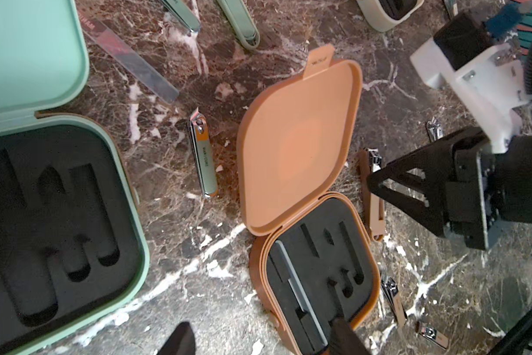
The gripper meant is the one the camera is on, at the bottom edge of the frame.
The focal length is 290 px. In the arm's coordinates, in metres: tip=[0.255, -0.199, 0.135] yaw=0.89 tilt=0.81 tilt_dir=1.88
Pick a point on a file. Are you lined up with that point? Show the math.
File: pixel (130, 53)
Spot straight below the gripper: (170, 280)
Gap right in the image ≈ -0.036 m
Gap up in the image ≈ 0.143 m
Image right, in the arm's axes = (cos(yaw), sin(yaw)) = (cos(0.89), sin(0.89)) = (0.629, 0.777)
Image up, in the arm's axes = (-sin(yaw), cos(yaw)) = (-0.777, 0.629)
Move = gap right × image right + gap up × image up = -0.036 × (0.629, 0.777) + 0.143 × (-0.777, 0.629) = (-0.134, 0.062) m
New position = tip + move = (0.255, -0.199) + (-0.134, 0.062) = (0.121, -0.137) m
Distance to move = √((-0.134)² + 0.062²) = 0.148 m
Lined up (within 0.02 m)? 0.148 ≥ 0.02, so no
